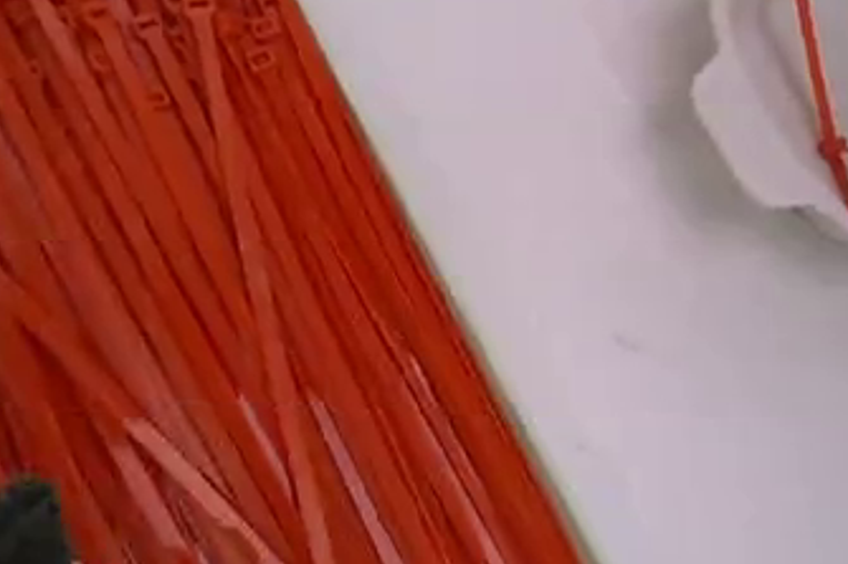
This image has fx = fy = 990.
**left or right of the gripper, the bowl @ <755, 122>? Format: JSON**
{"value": "right"}

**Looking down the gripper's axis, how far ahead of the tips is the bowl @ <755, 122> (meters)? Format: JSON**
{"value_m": 0.252}

